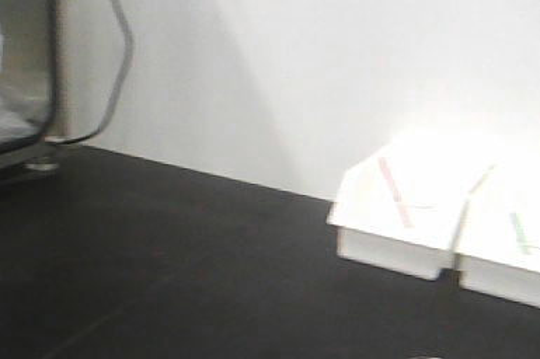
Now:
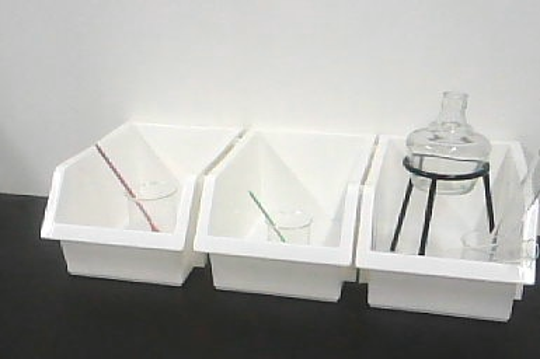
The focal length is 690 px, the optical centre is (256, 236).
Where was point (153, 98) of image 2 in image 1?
[417, 126]
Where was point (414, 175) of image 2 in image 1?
out of view
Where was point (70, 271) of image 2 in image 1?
[341, 254]
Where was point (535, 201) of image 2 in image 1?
out of view
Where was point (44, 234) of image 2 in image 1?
[330, 221]
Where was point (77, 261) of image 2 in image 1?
[353, 247]
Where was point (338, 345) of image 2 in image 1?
out of view
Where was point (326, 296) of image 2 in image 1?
out of view
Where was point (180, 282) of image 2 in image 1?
[432, 277]
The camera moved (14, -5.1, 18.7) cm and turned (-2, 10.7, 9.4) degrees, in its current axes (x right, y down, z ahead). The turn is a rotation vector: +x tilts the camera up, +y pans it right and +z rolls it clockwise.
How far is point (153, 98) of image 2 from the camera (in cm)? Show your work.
In image 1: (417, 126)
Lens distortion: small
Corrected for the turn = (417, 126) rotated by (2, -10.7, -9.4) degrees = (265, 90)
Disparity in x = 265 − 153 = 112 px
Pixels from centre = 265 − 256 = 9 px
Depth = (focal length × move right − pixels from centre × move ahead) ÷ disparity = (690 × 14 − 9 × 18.7) ÷ 112 = (9660 − 168.3) ÷ 112 = 9491.7 ÷ 112 = 84.7 cm
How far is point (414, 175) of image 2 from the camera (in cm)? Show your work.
In image 1: out of view, so can't triangulate
Estimated depth ≈ 66.1 cm
